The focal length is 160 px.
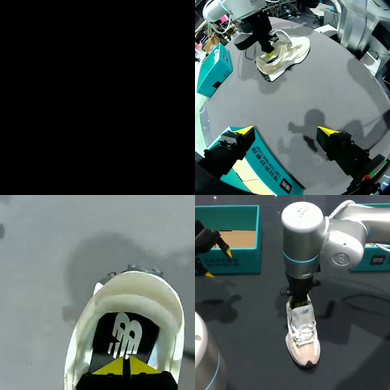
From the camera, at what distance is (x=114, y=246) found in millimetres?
196

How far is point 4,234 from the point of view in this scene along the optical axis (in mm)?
229

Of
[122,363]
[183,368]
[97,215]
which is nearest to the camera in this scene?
[122,363]

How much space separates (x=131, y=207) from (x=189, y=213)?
0.084 metres

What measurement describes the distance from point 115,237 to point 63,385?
212 mm

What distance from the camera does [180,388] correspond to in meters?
0.170

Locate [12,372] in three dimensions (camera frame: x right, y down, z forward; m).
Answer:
(-0.146, 0.125, 0.213)

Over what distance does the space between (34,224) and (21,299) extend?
0.373ft

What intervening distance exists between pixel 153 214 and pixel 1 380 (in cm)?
36.2

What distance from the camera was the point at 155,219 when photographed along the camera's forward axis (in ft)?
0.623

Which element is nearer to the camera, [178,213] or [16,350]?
[178,213]

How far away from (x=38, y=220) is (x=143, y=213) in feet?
0.512

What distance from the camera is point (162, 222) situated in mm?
188

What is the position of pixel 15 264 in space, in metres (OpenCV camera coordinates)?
(-0.126, -0.042, 0.220)

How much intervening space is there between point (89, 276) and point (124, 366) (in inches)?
5.08

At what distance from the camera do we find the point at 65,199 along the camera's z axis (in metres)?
0.214

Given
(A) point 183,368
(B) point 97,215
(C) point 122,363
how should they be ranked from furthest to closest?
(B) point 97,215
(A) point 183,368
(C) point 122,363

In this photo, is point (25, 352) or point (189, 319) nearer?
point (189, 319)

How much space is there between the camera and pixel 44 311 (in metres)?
0.207

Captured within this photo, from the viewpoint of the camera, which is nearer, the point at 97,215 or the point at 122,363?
the point at 122,363

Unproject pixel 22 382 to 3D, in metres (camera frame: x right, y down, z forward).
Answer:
(-0.129, 0.140, 0.209)

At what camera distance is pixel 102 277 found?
0.196 meters

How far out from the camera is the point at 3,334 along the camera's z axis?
0.715 feet
